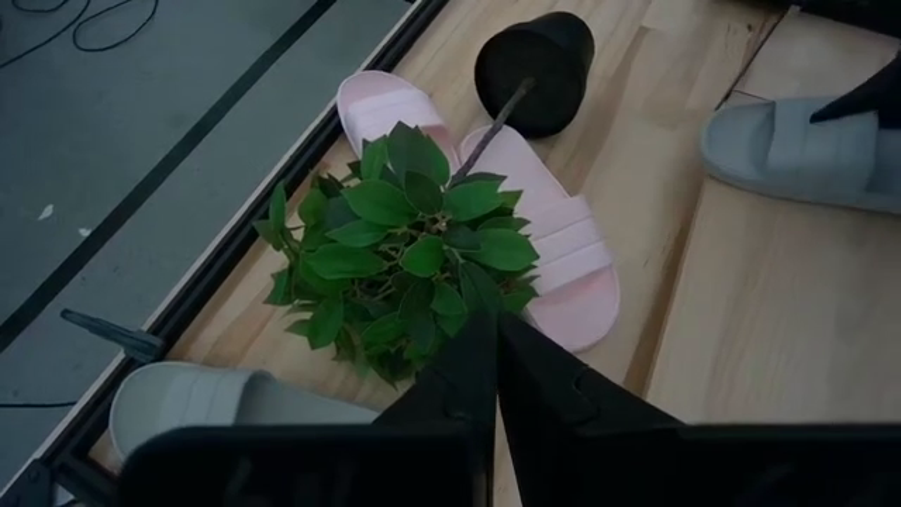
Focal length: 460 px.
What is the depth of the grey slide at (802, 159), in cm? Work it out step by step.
Physical span ≈ 9.1 cm
Endpoints: (797, 199), (811, 98)
Apparent span = √((811 − 797)² + (199 − 98)²) = 102 px
Depth = focal length × physical span ÷ apparent span = 460 × 9.1 ÷ 102 = 41.0 cm
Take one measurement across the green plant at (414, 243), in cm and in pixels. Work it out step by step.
Physical span ≈ 20.6 cm
Endpoints: (290, 308), (518, 191)
Apparent span = √((518 − 290)² + (308 − 191)²) = 256 px
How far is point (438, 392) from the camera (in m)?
0.067
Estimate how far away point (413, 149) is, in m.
0.281
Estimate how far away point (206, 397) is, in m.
0.355
